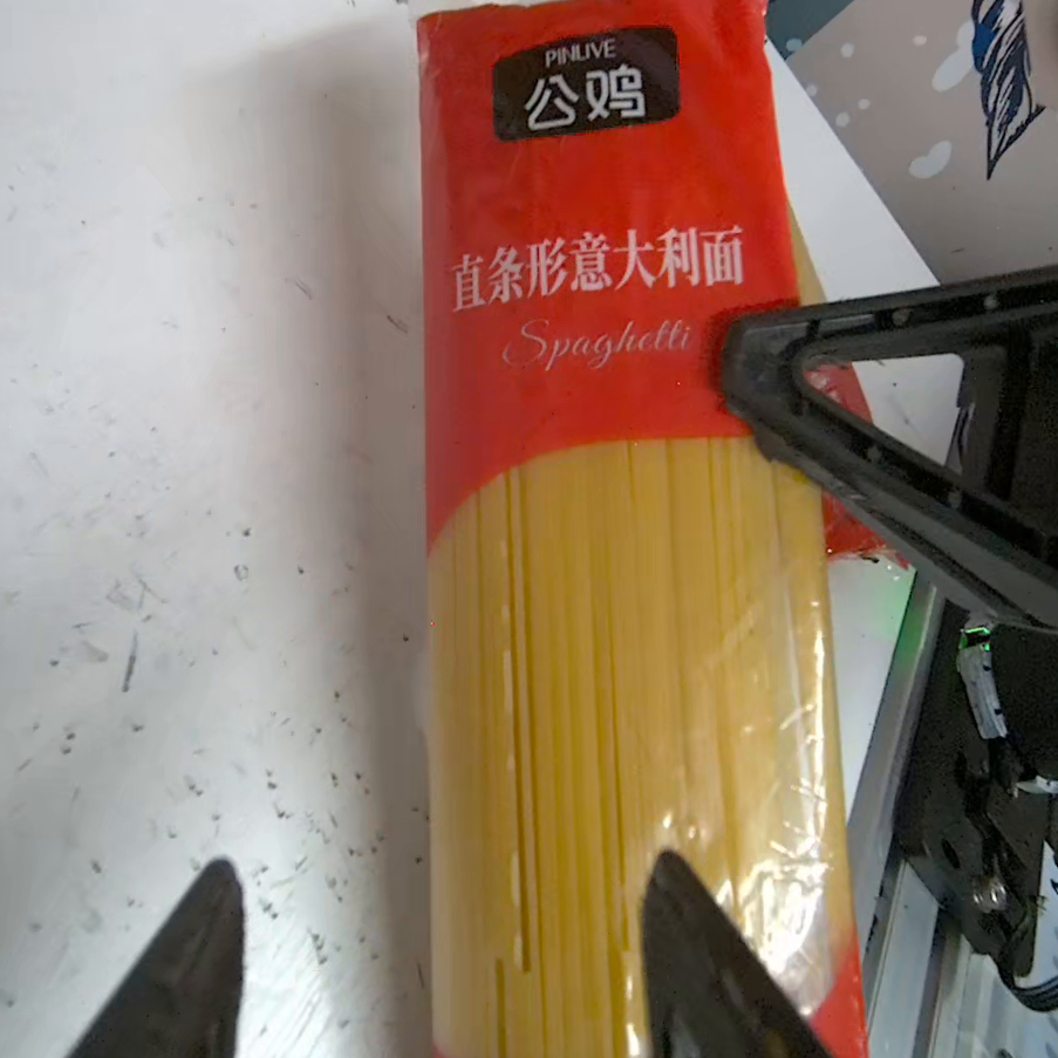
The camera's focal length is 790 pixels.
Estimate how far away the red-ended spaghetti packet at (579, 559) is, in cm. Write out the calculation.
Physical size ≈ 8.1 cm
Edges: (429, 564), (825, 552)
Apparent size = √((825 − 429)² + (564 − 552)²) = 396 px
Depth = focal length × physical size / apparent size = 790 × 8.1 / 396 = 16.2 cm
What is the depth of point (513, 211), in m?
0.172
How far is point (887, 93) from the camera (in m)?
0.532
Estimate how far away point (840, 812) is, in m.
0.153
